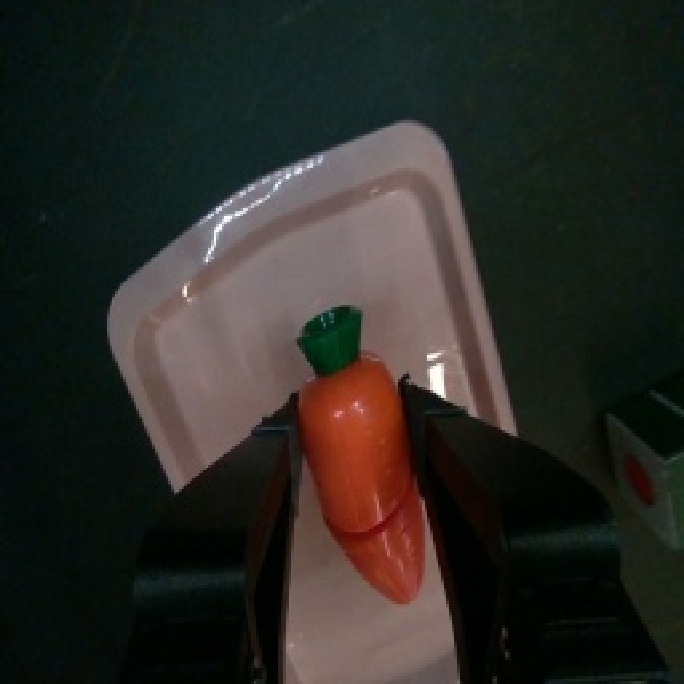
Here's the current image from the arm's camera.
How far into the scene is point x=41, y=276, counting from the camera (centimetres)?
Around 17.6 centimetres.
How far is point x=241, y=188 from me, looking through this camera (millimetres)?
Around 172 millimetres.
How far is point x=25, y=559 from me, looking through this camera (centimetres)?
Around 20.7 centimetres.
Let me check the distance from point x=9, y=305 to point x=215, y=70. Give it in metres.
Around 0.117 metres.
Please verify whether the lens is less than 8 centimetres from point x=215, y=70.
No.
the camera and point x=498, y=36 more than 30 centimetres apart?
No.
